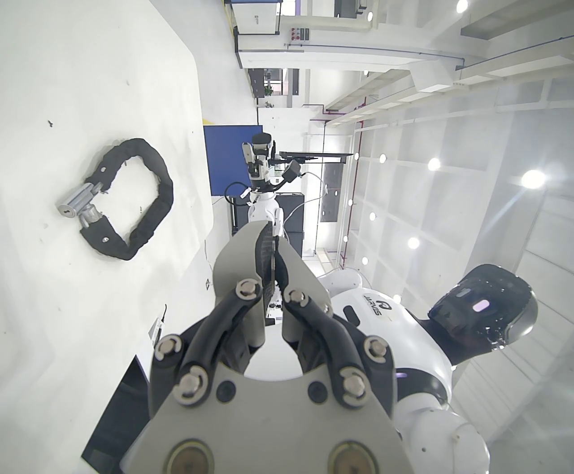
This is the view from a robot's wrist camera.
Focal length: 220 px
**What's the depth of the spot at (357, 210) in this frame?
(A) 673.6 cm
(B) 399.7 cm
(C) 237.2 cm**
A

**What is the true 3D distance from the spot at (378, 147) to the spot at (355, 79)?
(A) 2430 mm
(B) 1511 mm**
A

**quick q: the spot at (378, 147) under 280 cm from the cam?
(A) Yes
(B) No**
B

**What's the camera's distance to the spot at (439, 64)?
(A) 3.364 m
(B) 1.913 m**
A

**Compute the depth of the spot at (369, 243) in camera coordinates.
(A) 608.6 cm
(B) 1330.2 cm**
A

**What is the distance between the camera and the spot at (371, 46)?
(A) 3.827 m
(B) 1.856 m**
A

